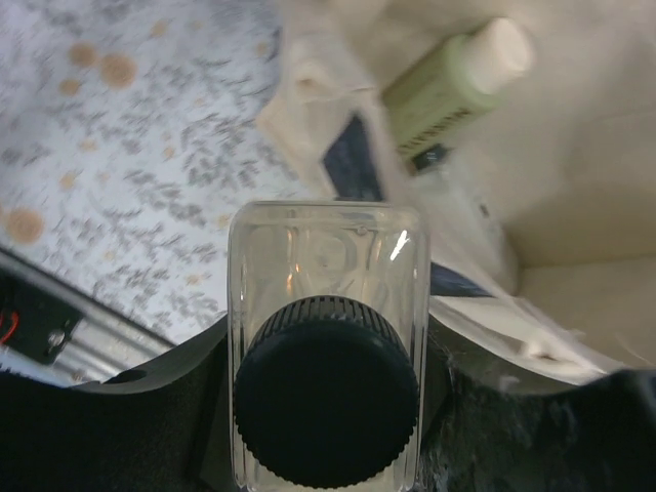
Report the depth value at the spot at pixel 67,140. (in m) 0.445
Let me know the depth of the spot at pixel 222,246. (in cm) 46.7
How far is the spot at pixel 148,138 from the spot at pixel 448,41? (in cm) 33.4
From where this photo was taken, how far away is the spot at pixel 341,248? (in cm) 10.6
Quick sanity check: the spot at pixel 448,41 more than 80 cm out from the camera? no
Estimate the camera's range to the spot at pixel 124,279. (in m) 0.454
